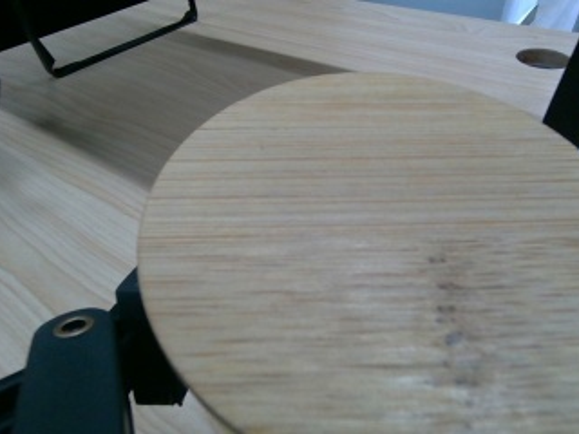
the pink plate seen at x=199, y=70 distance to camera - Not in the image.
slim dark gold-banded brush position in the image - Not in the image.
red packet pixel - Red packet not found.
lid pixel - x=400, y=259
